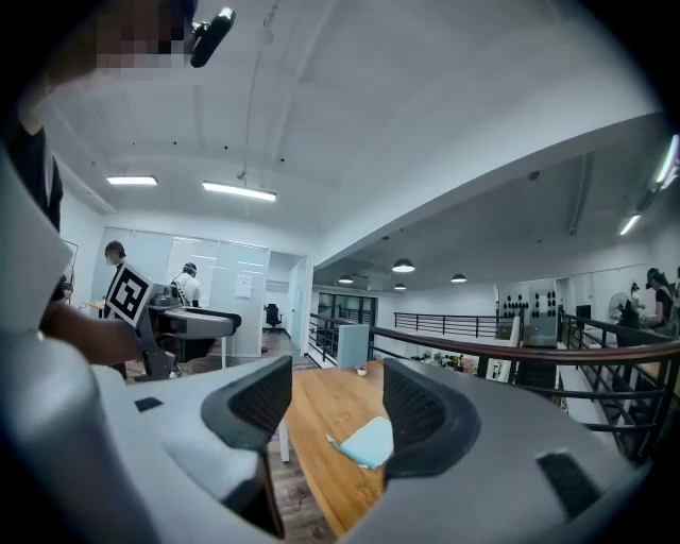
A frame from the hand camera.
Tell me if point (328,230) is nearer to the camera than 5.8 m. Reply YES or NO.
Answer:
YES
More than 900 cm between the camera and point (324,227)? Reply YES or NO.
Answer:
NO
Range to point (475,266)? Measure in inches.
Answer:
186.6 in
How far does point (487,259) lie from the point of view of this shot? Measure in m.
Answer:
4.376 m
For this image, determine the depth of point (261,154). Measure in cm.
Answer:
222.7 cm
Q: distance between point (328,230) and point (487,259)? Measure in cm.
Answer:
541.5 cm
